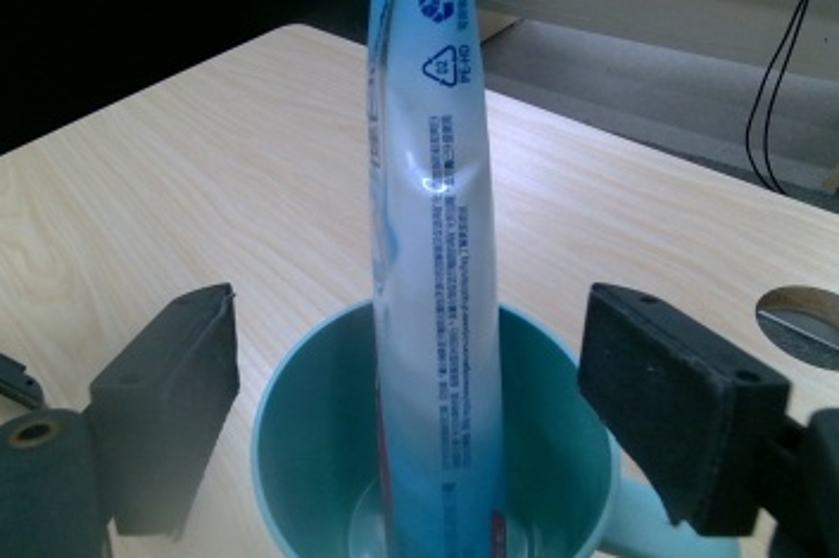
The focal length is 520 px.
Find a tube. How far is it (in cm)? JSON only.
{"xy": [436, 274], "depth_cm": 10.9}
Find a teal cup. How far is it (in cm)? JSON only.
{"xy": [559, 473], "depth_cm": 14.8}
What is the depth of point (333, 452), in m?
0.18
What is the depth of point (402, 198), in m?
0.11
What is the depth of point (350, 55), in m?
0.50
